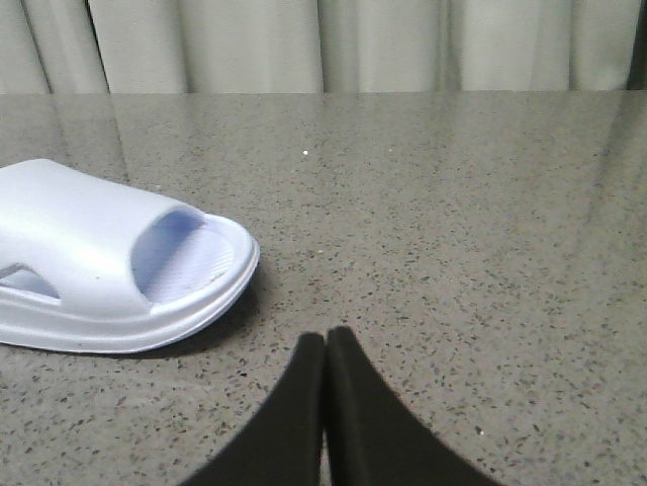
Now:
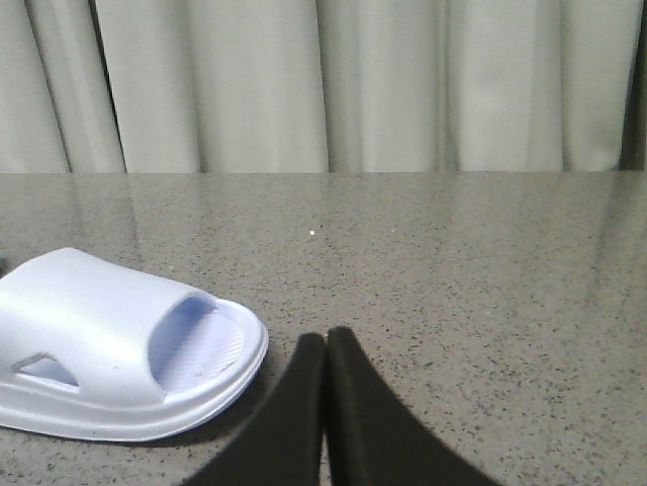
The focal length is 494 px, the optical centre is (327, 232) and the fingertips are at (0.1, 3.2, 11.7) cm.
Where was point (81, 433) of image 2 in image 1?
[66, 346]
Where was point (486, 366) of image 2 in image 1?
[485, 279]
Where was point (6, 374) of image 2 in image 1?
out of view
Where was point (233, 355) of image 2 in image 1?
[222, 268]
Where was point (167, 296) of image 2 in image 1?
[149, 208]
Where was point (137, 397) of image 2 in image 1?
[122, 308]
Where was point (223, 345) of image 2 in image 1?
[213, 260]
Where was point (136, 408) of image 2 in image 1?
[122, 319]
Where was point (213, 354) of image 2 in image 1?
[202, 268]
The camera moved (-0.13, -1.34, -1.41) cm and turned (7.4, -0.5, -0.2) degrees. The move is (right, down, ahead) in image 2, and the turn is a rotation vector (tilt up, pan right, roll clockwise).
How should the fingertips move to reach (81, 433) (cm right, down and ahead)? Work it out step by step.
Same point in image 1: (66, 346)
Lens distortion: small
Corrected for the turn = (66, 346) rotated by (-7.4, 0.5, 0.2) degrees = (61, 414)
Shift in x = 61 − 81 = -20 px
Pixels from centre = 61 − 327 = -266 px
Depth = (focal length × move right − pixels from centre × move ahead) / shift = (494 × (-0.13) − (-266) × (-1.41)) / (-20) = (-64.22 − 375.06) / (-20) = -439.28 / (-20) = 22.0 cm
Right of the camera ≈ -10.8 cm
Down from the camera ≈ 8.8 cm
Offset = (right, down, depth) − fingertips = (-10.8, 8.8, 22.0) − (0.1, 3.2, 11.7) = (-10.9, 5.6, 10.3) cm
Is that point where the fingertips would close? no
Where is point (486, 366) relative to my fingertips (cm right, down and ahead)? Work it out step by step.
Same point in image 1: (485, 279)
Lens distortion: small, but the point shifts too little to triangulate reliably
Depth by eye ≈ 26.4 cm
Right of the camera = (x − centre x) × depth / focal length = (486 − 327) × 26.4 / 494 = 8.5 cm
Down from the camera = (y − centre y) × depth / focal length = (366 − 232) × 26.4 / 494 = 7.2 cm
Offset = (right, down, depth) − fingertips = (8.5, 7.2, 26.4) − (0.1, 3.2, 11.7) = (8.4, 4.0, 14.7) cm
Is that point where the fingertips would close? no
